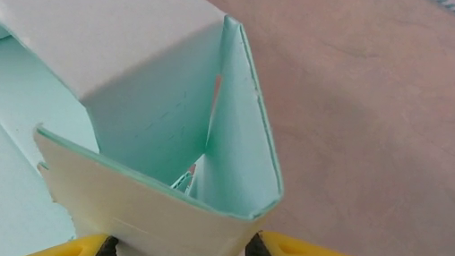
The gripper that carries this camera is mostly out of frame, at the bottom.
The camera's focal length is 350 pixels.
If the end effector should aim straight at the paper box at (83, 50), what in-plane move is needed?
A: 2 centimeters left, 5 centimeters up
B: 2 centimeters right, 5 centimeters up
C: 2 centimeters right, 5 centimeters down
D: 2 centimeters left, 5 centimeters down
A
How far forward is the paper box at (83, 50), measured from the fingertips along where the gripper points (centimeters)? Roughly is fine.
1 centimeter
